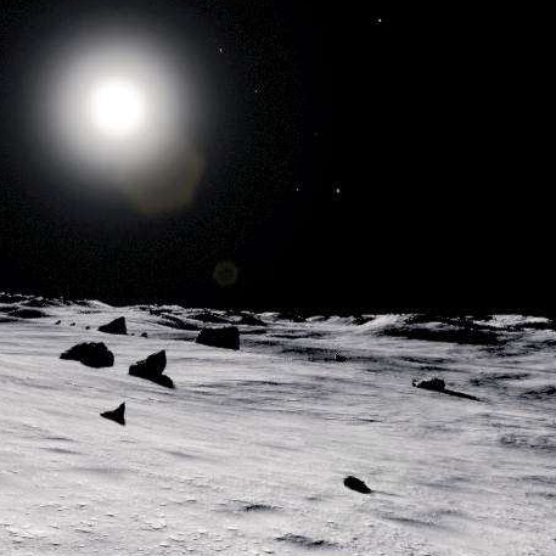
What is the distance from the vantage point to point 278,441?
12.0 meters

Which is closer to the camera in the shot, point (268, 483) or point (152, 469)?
point (152, 469)

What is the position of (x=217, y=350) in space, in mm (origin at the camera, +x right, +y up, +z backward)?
(-12386, -15378, -76381)

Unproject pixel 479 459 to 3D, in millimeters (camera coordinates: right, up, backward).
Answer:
(7217, -6643, -13808)

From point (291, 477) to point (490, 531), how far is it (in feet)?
10.8

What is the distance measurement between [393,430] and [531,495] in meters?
9.17

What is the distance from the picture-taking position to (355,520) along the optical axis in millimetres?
4952

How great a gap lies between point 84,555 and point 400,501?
5.95 meters

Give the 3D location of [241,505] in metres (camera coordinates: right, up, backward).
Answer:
(-0.46, -2.91, -4.60)

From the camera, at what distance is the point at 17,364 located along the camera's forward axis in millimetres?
20161

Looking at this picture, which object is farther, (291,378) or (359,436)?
(291,378)

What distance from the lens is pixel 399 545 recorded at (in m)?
4.24

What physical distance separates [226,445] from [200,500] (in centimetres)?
560

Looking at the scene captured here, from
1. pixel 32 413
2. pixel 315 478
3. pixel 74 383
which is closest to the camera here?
pixel 315 478

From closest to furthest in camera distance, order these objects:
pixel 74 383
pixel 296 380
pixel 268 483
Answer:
pixel 268 483, pixel 74 383, pixel 296 380

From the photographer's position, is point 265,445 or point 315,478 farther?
point 265,445

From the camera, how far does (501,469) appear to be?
41.2 ft

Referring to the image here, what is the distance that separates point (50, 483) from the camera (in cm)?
399

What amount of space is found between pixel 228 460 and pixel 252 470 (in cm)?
77

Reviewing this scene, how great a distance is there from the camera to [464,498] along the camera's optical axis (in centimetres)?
818

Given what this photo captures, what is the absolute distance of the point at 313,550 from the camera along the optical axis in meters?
3.58

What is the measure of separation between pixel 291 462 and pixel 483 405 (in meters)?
29.7

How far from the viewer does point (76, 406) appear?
11.0 metres
